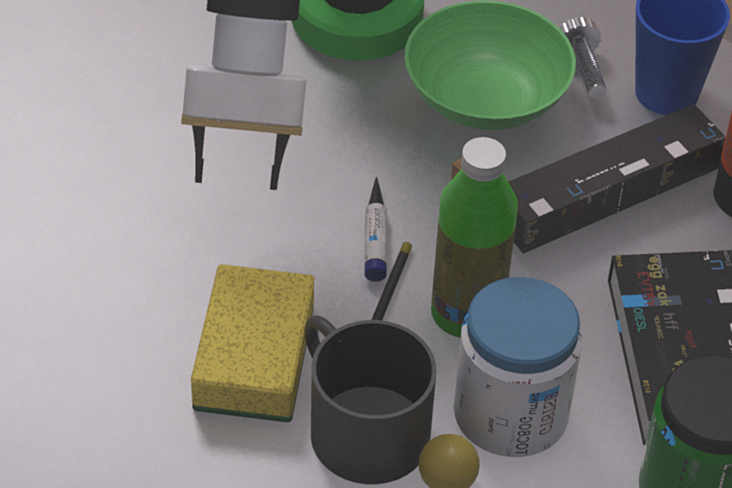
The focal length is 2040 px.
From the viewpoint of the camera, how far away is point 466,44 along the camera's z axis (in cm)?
172.0

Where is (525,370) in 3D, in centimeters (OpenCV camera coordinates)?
(10.8, 8.6, 138.1)

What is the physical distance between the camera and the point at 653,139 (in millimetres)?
1621

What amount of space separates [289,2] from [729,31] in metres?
1.384

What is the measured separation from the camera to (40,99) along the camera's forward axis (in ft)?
5.520

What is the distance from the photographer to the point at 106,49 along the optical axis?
1725 mm

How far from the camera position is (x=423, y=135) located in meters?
1.668

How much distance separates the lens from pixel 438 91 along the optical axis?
1.693 m

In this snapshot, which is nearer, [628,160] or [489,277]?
[489,277]

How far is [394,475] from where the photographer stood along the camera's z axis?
1.436 meters

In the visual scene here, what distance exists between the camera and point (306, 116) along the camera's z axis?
1.679 metres

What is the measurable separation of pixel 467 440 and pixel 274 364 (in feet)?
0.492

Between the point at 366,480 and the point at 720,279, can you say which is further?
the point at 720,279

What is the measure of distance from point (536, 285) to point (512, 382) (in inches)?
2.96

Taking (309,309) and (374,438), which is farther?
(309,309)

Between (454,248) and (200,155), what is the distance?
201 millimetres

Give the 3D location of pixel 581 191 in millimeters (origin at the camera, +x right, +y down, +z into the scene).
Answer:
(167, -41, 1581)
